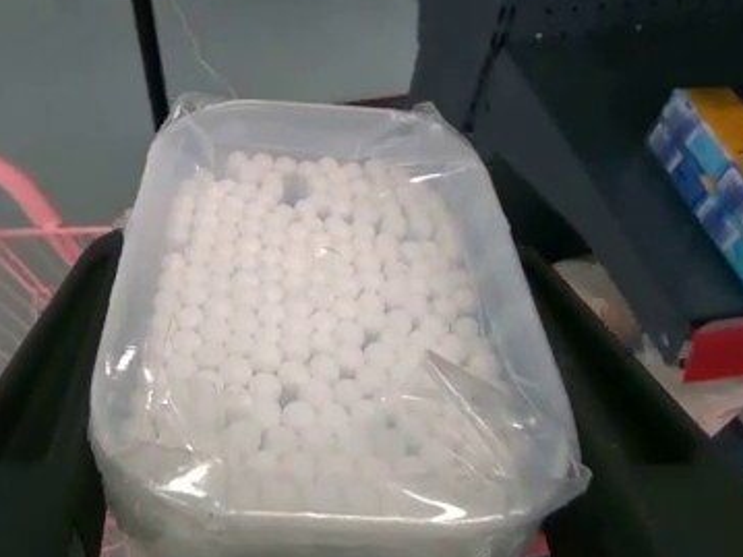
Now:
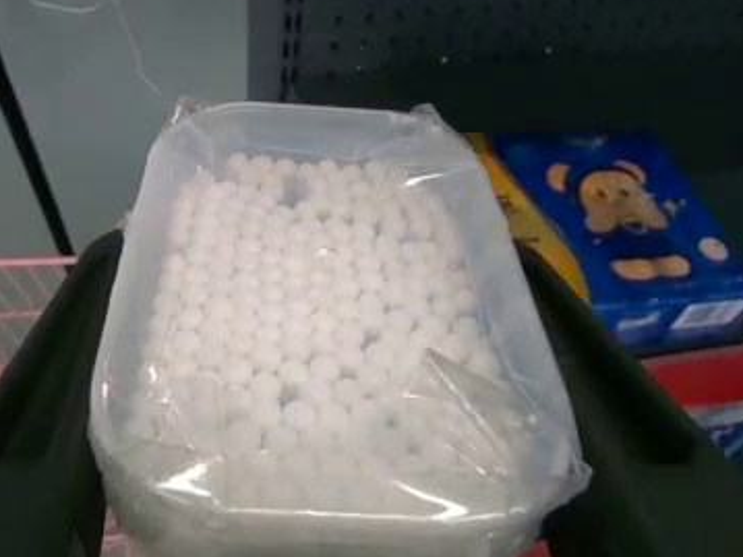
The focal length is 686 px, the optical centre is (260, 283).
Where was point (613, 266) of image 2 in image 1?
out of view
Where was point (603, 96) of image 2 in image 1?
out of view
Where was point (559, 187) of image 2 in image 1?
out of view
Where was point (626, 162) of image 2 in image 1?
out of view
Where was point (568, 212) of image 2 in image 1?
out of view
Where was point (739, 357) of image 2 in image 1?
out of view
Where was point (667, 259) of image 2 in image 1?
out of view
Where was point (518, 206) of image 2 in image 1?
out of view
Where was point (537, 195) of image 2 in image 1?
out of view
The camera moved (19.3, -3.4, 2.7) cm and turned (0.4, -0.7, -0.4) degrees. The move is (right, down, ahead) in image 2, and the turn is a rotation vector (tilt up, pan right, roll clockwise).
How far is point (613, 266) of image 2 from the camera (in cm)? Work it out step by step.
In image 1: out of view, so can't triangulate
Estimated depth ≈ 38.7 cm
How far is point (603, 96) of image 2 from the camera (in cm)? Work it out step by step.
In image 1: out of view, so can't triangulate
Estimated depth ≈ 57.1 cm
